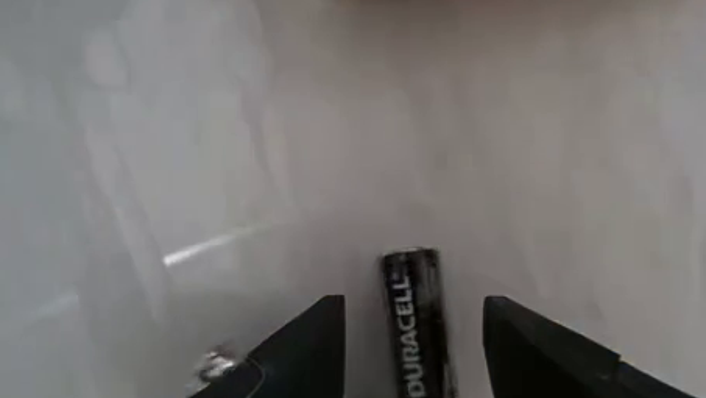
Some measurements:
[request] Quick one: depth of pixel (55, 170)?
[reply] ~12.4 centimeters
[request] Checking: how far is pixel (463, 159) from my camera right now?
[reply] ~12.2 centimeters
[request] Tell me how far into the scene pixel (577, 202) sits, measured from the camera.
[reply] ~12.1 centimeters
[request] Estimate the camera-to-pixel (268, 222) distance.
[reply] ~12.2 centimeters
